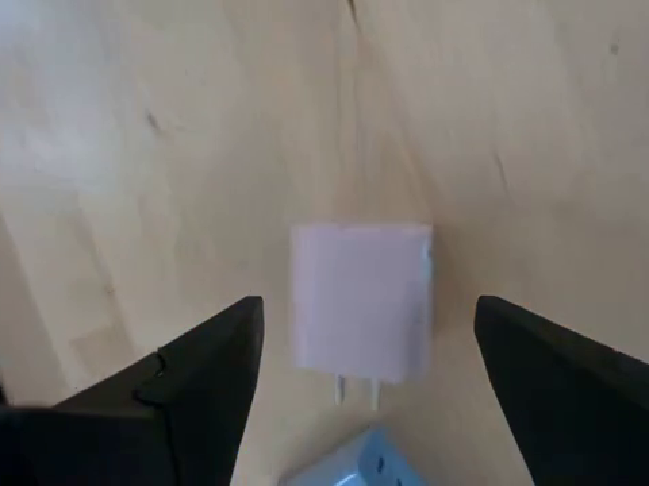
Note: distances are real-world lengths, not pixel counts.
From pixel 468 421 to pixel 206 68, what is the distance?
5.87 inches

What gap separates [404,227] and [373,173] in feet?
0.065

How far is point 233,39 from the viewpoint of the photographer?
0.150m

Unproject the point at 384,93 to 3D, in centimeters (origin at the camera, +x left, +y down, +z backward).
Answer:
(-1.9, -4.6, -13.5)

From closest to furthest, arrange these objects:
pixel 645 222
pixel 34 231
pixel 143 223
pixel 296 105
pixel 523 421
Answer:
pixel 523 421
pixel 645 222
pixel 296 105
pixel 143 223
pixel 34 231

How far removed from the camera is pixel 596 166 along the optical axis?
118 millimetres

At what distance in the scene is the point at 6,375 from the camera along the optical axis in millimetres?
214

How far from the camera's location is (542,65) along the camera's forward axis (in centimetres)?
11.9

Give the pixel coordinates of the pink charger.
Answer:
(361, 300)

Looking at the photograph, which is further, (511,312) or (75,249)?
(75,249)

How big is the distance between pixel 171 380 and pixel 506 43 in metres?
0.120

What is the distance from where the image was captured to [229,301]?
16.5cm

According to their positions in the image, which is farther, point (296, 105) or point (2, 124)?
point (2, 124)

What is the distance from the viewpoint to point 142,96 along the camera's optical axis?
6.53 inches

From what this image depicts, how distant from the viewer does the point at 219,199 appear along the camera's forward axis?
0.160 m

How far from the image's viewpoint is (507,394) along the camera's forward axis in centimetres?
9.1

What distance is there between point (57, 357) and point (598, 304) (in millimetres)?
216

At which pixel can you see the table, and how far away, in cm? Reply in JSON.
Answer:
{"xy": [555, 123], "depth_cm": 12.0}

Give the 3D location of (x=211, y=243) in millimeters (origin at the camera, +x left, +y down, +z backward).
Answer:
(42, 0, -164)
